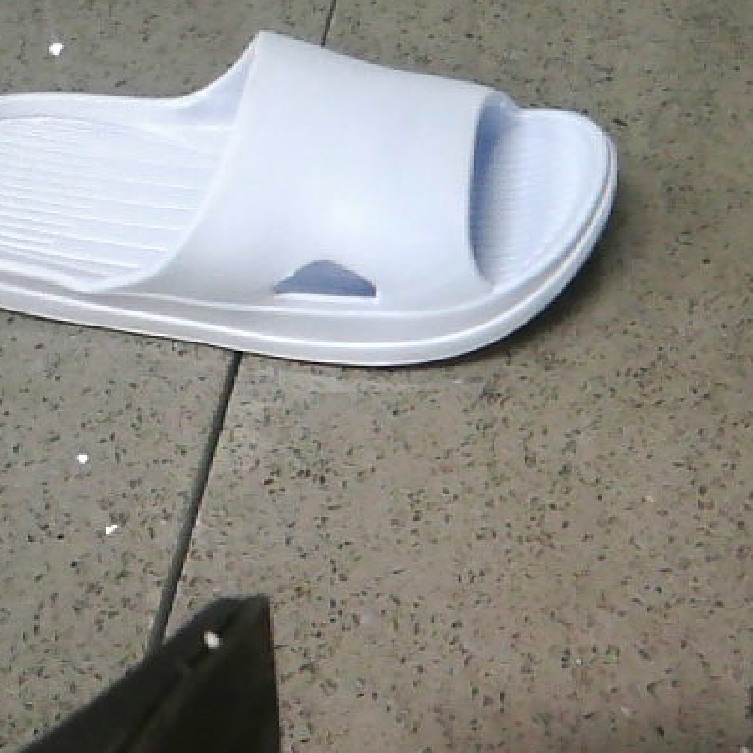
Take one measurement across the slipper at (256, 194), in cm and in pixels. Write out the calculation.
True size ≈ 10.1 cm
Opposite edges: (230, 348), (283, 36)
Apparent size = √((283 − 230)² + (348 − 36)²) = 316 px
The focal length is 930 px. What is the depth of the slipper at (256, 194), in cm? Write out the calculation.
Depth = focal length × true size ÷ apparent size = 930 × 10.1 ÷ 316 = 29.7 cm
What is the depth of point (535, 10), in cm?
39.8
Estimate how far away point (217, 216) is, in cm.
27.2
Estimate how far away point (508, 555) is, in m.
0.269
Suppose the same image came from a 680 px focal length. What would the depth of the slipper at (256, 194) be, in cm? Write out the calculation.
Depth = focal length × true size ÷ apparent size = 680 × 10.1 ÷ 316 = 21.7 cm
